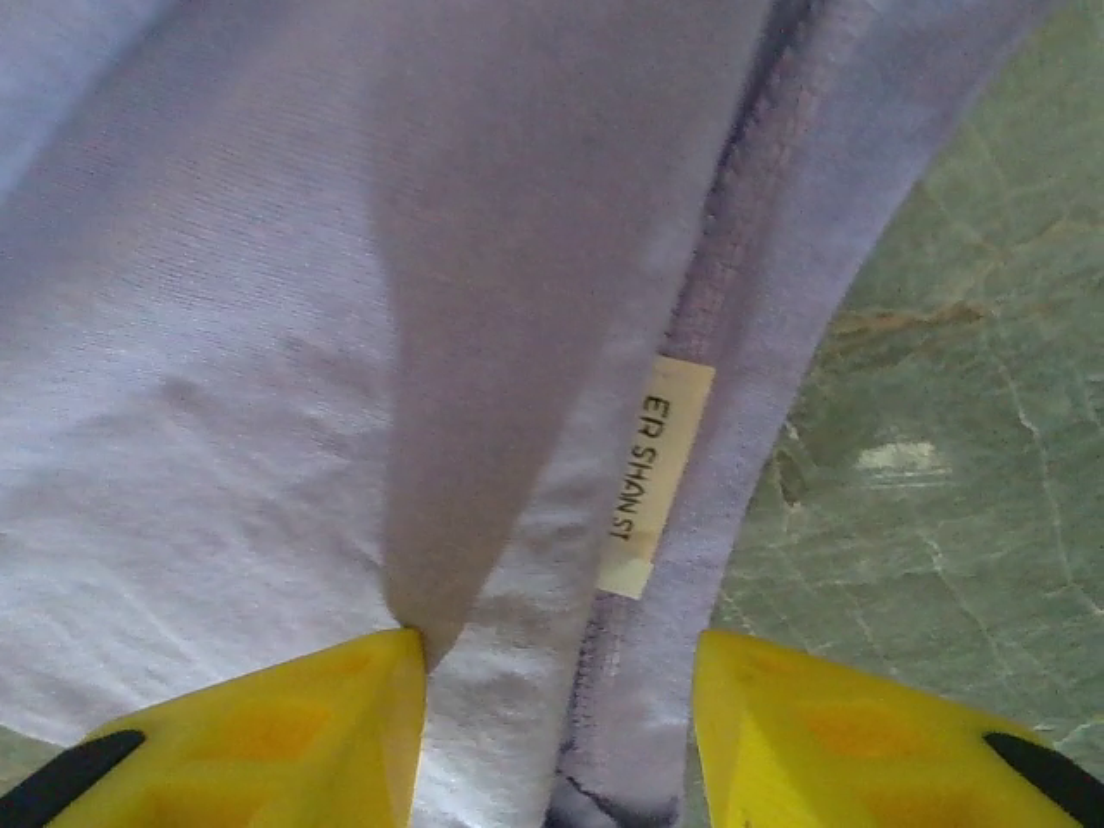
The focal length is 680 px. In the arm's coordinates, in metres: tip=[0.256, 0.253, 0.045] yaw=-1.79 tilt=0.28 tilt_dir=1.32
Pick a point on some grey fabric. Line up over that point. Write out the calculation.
Grey fabric: pixel (342, 259)
Spot straight below the gripper: (598, 561)
Error right in the image ≈ -0.039 m
Error up in the image ≈ 0.049 m
Image right, in the arm's axes = (cos(yaw), sin(yaw)) = (cos(-1.79), sin(-1.79)) = (-0.217, -0.976)
Image up, in the arm's axes = (-sin(yaw), cos(yaw)) = (0.976, -0.217)
Move = error right × image right + error up × image up = -0.039 × (-0.217, -0.976) + 0.049 × (0.976, -0.217) = (0.056, 0.027) m
Target = tip + move = (0.256, 0.253) + (0.056, 0.027) = (0.312, 0.280) m
Distance to move = √(0.056² + 0.027²) = 0.062 m
Lined up before moving (within 0.02 m)? 0.062 ≥ 0.02, so no
